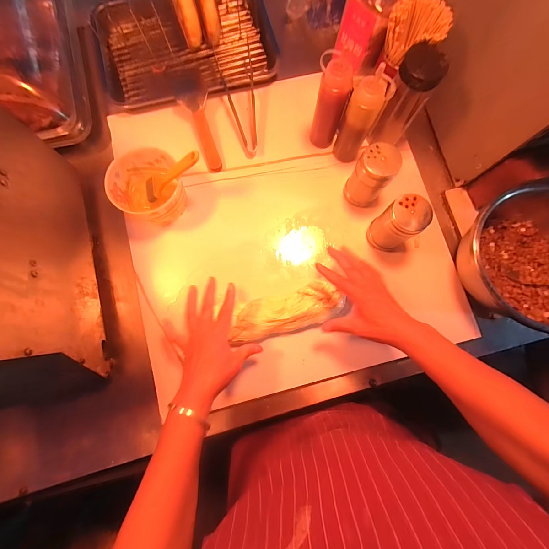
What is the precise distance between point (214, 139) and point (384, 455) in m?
0.57

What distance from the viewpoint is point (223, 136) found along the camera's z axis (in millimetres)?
530

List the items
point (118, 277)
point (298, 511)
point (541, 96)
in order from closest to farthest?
point (298, 511) < point (541, 96) < point (118, 277)

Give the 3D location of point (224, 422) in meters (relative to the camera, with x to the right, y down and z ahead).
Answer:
(-0.081, 0.243, 0.442)

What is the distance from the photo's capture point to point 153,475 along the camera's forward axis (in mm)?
294

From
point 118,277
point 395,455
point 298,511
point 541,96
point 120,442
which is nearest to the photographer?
point 298,511

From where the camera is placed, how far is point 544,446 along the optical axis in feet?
0.82

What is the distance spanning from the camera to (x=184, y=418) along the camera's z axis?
326 mm

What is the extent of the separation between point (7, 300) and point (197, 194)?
0.31 metres

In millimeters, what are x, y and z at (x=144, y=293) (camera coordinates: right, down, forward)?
(-231, 34, 480)

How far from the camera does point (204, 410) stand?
336 mm

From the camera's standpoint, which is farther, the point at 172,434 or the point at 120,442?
the point at 120,442

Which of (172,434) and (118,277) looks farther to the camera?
(118,277)

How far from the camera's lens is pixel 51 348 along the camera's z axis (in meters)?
0.33

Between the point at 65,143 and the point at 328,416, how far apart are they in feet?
2.17

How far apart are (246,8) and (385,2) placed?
0.32 meters

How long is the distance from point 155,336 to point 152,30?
63.2 cm

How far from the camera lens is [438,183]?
543 mm

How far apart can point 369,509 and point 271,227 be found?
0.41m

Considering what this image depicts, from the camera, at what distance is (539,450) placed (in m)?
0.25

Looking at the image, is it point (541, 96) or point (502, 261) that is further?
point (502, 261)

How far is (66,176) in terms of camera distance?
1.505 ft

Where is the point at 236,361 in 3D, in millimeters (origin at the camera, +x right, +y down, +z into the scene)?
(-53, 121, 377)
